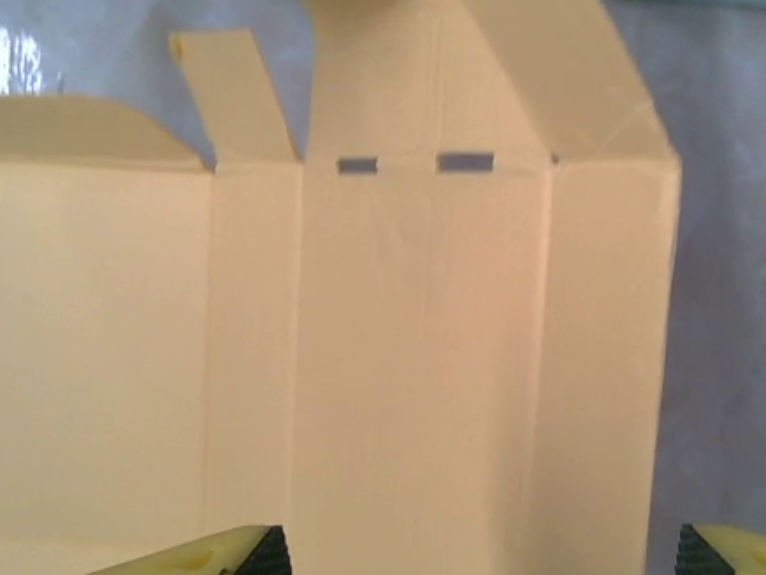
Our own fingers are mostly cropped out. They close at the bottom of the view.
[request] I need to know whether the paper box at (385, 345) is less than 18 centimetres from the hand's fingertips. (Y/N)
[reply] Y.
